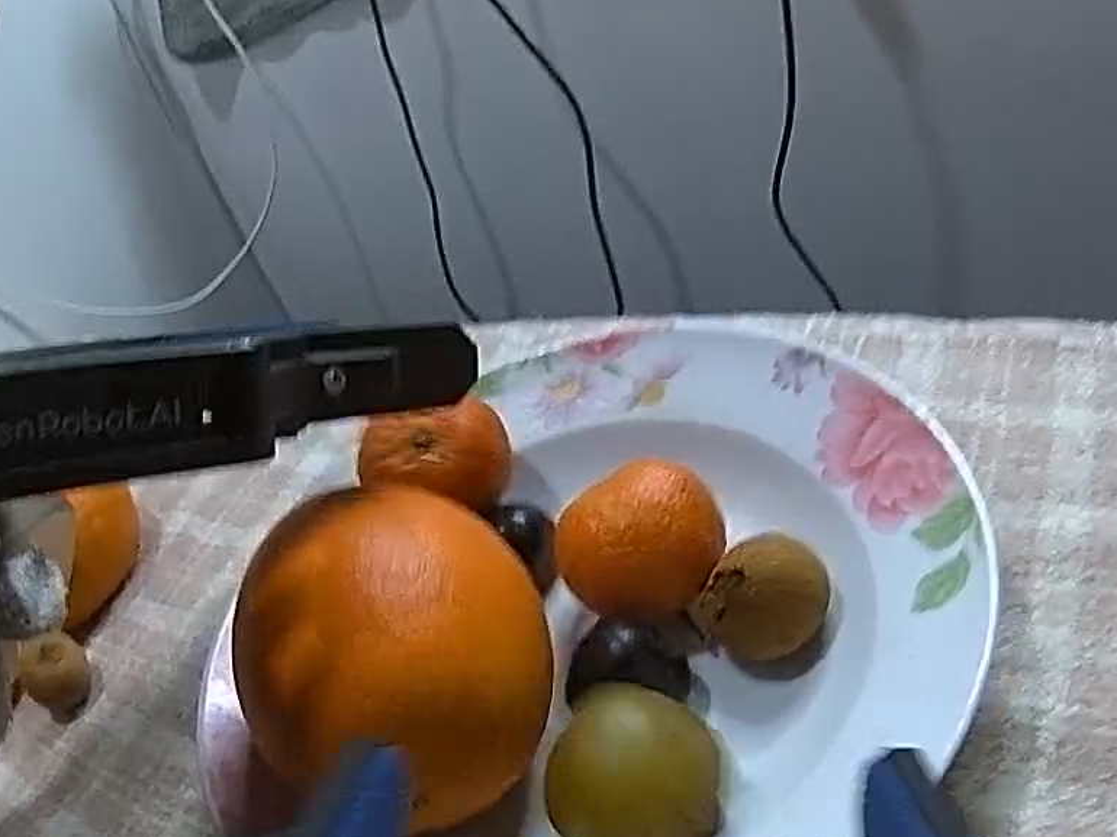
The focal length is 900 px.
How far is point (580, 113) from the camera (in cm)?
45.2
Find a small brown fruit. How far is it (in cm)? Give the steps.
Position in the image: (759, 607)
Endpoints: (729, 653), (805, 546)
Size in the image = sqrt((805 - 729)^2 + (653 - 546)^2) = 131 px
True size ≈ 2.7 cm
Depth = focal length * true size / size in the image = 900 * 2.7 / 131 = 18.5 cm
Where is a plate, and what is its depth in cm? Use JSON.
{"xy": [800, 437], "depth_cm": 21.2}
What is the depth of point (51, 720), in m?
0.253
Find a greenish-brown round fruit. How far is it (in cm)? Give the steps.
Position in the image: (637, 765)
Endpoints: (546, 777), (721, 777)
Size in the image = 721 - 546 = 175 px
True size ≈ 3.2 cm
Depth = focal length * true size / size in the image = 900 * 3.2 / 175 = 16.5 cm
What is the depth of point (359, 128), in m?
0.506
